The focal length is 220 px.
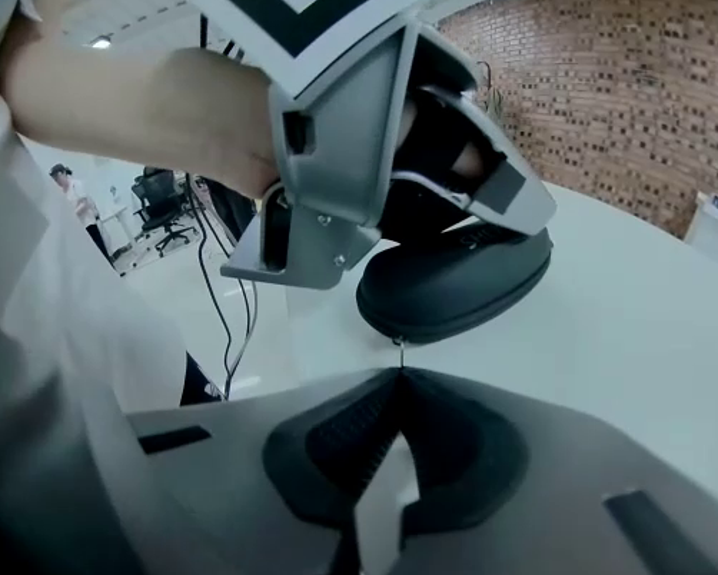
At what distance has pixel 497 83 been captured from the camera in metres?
1.363

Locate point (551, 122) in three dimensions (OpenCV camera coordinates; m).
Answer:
(1.636, -1.435, 1.095)

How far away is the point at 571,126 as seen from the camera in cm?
95.1

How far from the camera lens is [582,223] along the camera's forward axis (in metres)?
0.217

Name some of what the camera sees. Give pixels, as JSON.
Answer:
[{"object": "case", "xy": [459, 285]}]

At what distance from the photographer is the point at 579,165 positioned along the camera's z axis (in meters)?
1.043

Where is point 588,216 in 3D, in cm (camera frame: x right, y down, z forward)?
(38.1, -11.1, 22.7)

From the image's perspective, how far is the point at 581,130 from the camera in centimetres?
89.1

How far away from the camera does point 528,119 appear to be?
128.3 centimetres

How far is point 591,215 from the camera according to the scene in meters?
0.227

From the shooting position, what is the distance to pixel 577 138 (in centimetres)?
95.7
